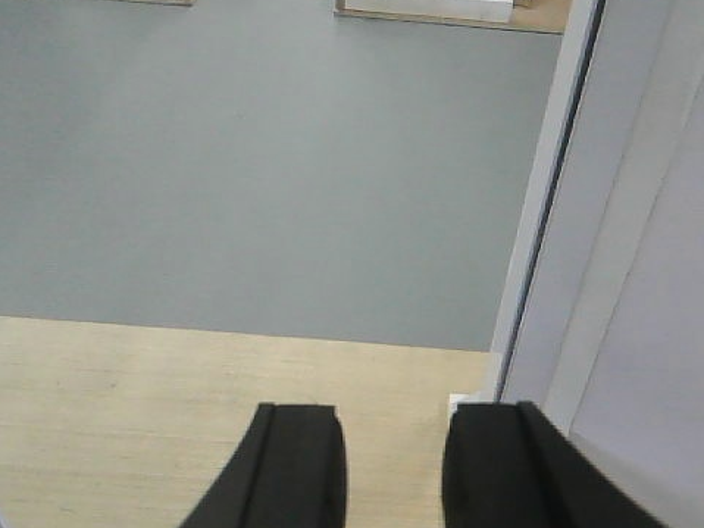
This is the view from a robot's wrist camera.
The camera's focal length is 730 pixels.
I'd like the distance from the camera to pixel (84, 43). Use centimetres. 245.3 centimetres
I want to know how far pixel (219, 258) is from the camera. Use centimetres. 163.4 centimetres
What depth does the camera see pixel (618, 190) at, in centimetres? 43.7 centimetres
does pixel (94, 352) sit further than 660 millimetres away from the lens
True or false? true
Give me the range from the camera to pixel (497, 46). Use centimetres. 251.7 centimetres
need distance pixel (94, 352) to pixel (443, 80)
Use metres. 1.411 metres
